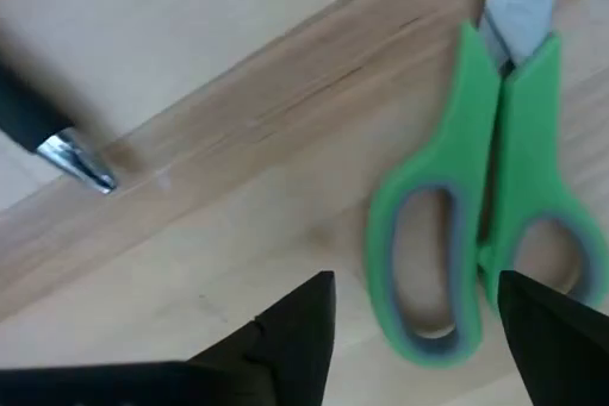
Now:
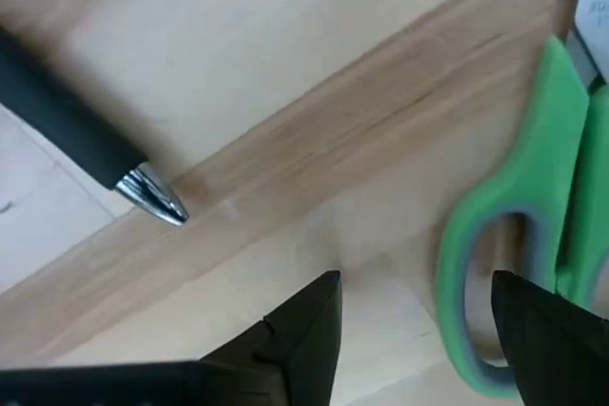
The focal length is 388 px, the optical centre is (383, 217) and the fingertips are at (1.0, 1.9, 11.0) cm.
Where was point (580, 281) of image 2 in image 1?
[499, 253]
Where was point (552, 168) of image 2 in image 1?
[470, 146]
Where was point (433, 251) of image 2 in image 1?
[362, 226]
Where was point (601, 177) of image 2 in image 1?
[513, 156]
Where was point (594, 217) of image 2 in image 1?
[508, 193]
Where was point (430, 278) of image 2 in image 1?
[360, 251]
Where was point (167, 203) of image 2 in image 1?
[95, 169]
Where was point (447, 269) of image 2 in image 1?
[375, 244]
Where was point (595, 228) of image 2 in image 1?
[509, 203]
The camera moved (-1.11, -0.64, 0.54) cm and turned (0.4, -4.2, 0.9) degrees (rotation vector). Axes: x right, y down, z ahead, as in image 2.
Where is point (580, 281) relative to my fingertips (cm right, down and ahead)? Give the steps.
In image 1: (499, 253)
Lens distortion: small
With the camera's turn undone = (499, 253) rotated by (-0.4, 4.2, -0.9) degrees = (531, 255)
Parallax in x = 531 - 580 = -49 px
Pixels from centre = 531 - 383 = 148 px
Depth = (focal length * move right - pixels from centre * move ahead) / parallax = (388 * (-1.11) - 148 * 0.54) / (-49) = (-430.68 - 79.92) / (-49) = -510.6 / (-49) = 10.4 cm
Right of the camera = (x - centre x) * depth / focal length = (580 - 383) * 10.4 / 388 = 5.3 cm
Down from the camera = (y - centre y) * depth / focal length = (281 - 217) * 10.4 / 388 = 1.7 cm
Offset = (right, down, depth) - fingertips = (5.3, 1.7, 10.4) - (1.0, 1.9, 11.0) = (4.3, -0.2, -0.6) cm
Between the fingers? maybe
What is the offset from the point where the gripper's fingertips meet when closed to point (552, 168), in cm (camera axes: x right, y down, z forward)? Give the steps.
In image 1: (470, 146)
Lens distortion: small
With the camera's turn undone = (470, 146) rotated by (-0.4, 4.2, -0.9) degrees = (499, 146)
Parallax in x = 499 - 552 = -53 px
Pixels from centre = 499 - 383 = 116 px
Depth = (focal length * move right - pixels from centre * move ahead) / parallax = (388 * (-1.11) - 116 * 0.54) / (-53) = (-430.68 - 62.64) / (-53) = -493.32 / (-53) = 9.3 cm
Right of the camera = (x - centre x) * depth / focal length = (552 - 383) * 9.3 / 388 = 4.1 cm
Down from the camera = (y - centre y) * depth / focal length = (168 - 217) * 9.3 / 388 = -1.2 cm
Offset = (right, down, depth) - fingertips = (4.1, -1.2, 9.3) - (1.0, 1.9, 11.0) = (3.1, -3.1, -1.7) cm
Between the fingers? no
